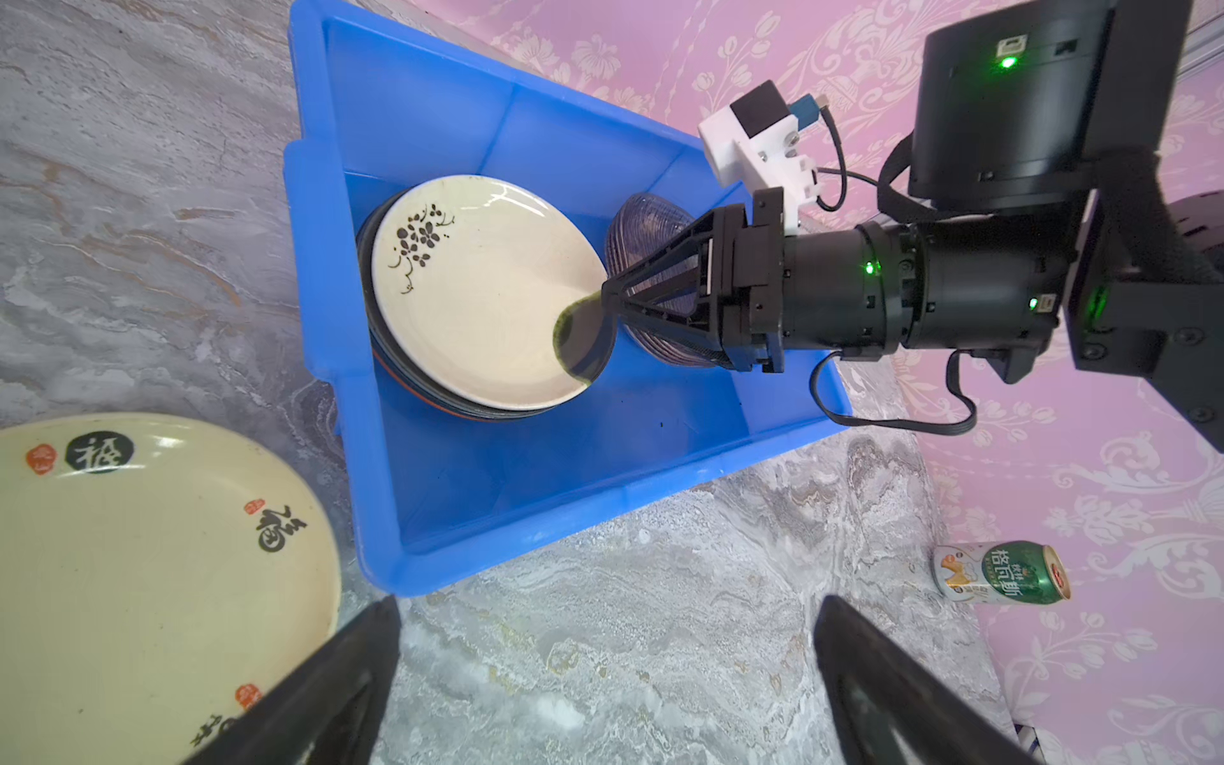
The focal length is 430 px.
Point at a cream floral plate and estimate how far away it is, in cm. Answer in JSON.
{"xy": [476, 292], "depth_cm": 26.7}
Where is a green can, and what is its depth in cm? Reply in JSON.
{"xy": [1000, 582], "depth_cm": 49.7}
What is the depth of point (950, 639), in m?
0.53
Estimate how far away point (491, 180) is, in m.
0.28
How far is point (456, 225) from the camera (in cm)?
27.1
